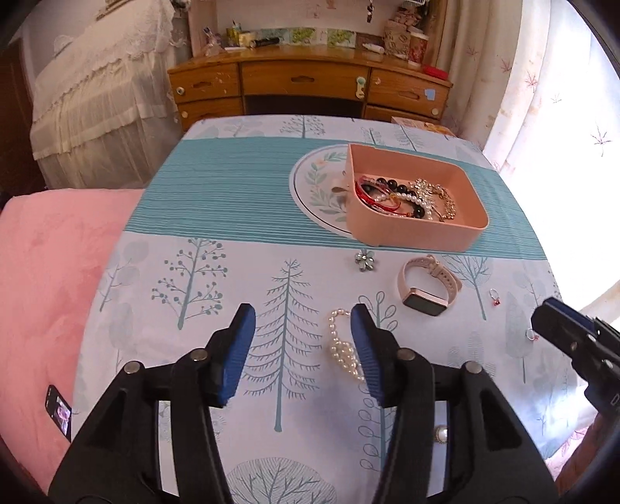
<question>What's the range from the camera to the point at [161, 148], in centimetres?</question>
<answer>95.2</answer>
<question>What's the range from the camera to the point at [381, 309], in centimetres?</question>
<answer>20.8</answer>
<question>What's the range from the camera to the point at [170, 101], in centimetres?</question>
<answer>86.0</answer>
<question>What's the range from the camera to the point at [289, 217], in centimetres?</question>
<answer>27.3</answer>
